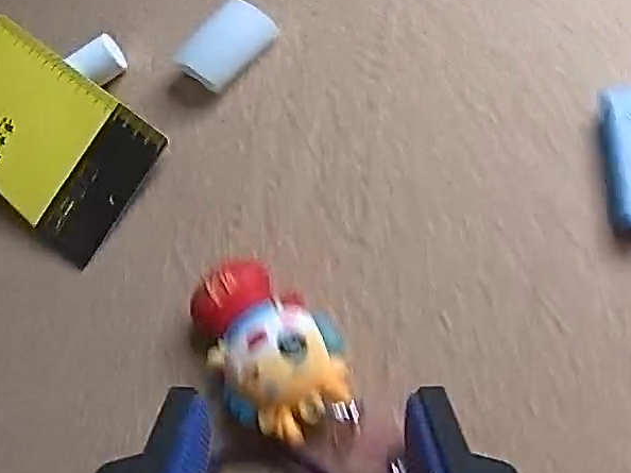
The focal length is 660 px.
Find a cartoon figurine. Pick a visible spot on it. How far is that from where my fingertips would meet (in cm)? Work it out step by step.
Where the fingertips would meet: at (310, 419), depth ≈ 12.9 cm
Cartoon figurine: at (279, 360), depth ≈ 15.3 cm
Forward = object depth - fingertip depth = 15.3 - 12.9 = 2.4 cm
Right of the fingertips ≈ -0.7 cm
Down from the fingertips ≈ -0.8 cm
Straight-line distance = √(forward² + right² + down²) = √(2.4² + (-0.7)² + (-0.8)²) = 2.6 cm
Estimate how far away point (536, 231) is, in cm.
16.7
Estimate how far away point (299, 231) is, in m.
0.188
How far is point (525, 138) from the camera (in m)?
0.177
